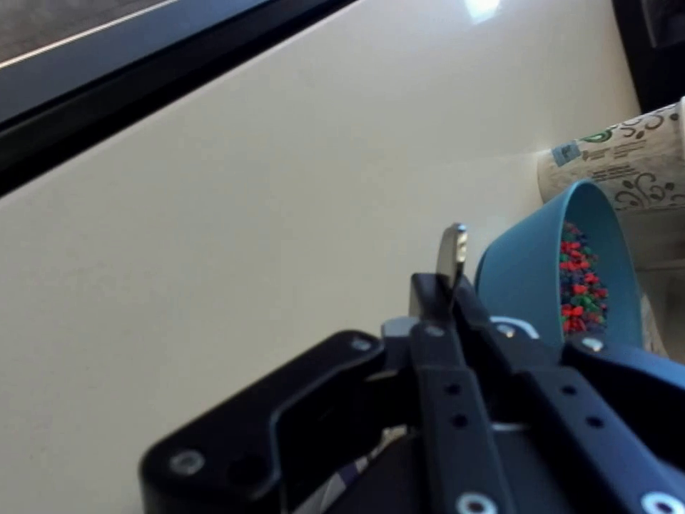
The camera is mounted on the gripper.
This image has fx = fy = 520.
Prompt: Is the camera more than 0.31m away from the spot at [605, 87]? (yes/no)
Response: Yes.

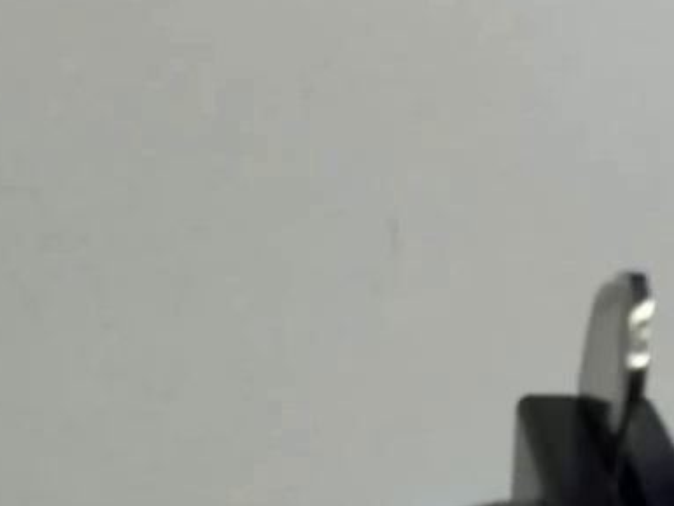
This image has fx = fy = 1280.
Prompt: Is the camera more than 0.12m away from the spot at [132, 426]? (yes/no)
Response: Yes.

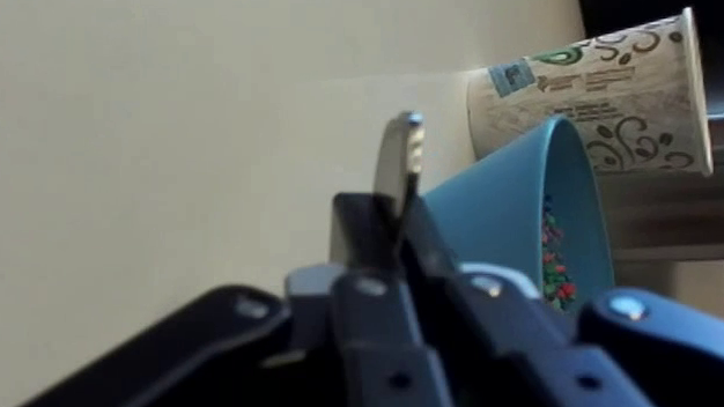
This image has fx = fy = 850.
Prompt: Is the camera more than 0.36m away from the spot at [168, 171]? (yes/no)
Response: No.

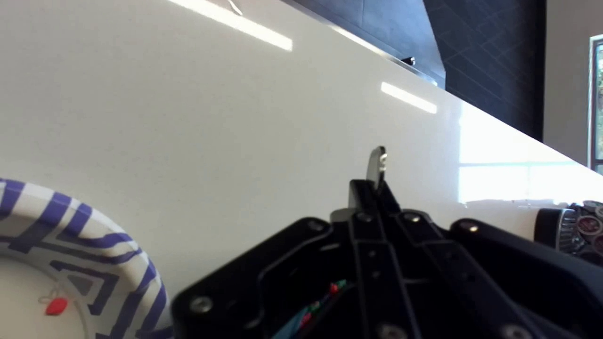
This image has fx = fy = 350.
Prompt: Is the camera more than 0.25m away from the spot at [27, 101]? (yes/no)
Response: No.

